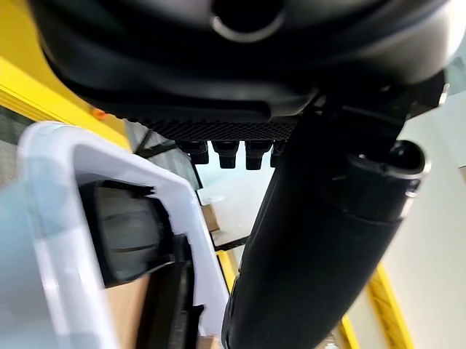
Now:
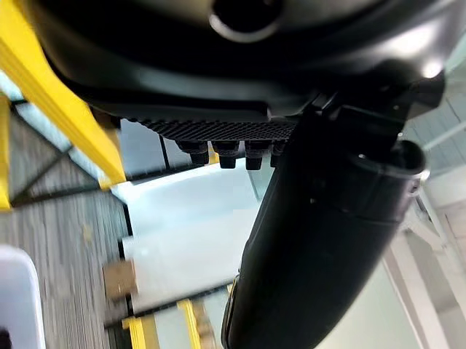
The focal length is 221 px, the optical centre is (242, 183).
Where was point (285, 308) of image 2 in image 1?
on the gripper
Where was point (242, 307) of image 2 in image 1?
on the gripper
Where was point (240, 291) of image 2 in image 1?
on the gripper
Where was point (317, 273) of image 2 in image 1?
on the gripper
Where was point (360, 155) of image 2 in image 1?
on the gripper
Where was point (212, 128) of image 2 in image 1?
on the gripper
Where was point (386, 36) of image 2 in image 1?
on the gripper
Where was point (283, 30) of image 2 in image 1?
on the gripper
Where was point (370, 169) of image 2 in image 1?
on the gripper
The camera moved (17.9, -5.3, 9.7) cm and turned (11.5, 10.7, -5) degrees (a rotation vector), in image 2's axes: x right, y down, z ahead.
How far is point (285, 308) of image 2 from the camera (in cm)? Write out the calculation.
Match in image 1: it moves with the camera, so can't triangulate
Estimated depth ≈ 7.3 cm
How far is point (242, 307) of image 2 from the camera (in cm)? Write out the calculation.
Match in image 1: it moves with the camera, so can't triangulate
Estimated depth ≈ 8.3 cm
